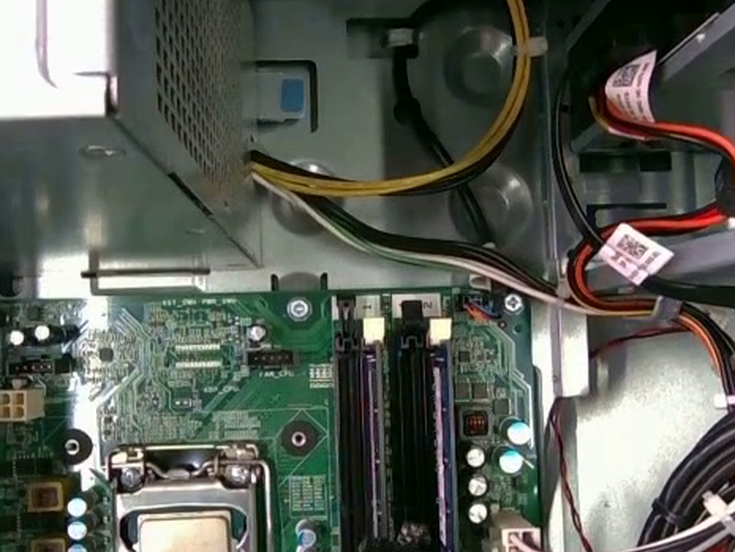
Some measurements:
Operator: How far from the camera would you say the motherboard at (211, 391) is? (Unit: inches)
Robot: The camera is 8.2 inches from the motherboard at (211, 391).
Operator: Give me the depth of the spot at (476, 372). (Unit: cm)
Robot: About 21.4 centimeters from the camera.
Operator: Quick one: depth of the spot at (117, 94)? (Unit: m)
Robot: Its depth is about 0.074 meters.
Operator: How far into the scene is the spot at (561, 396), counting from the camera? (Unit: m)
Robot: Maybe 0.220 meters.
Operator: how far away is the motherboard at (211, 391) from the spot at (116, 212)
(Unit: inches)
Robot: Roughly 3.9 inches.
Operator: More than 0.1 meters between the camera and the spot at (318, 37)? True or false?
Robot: true
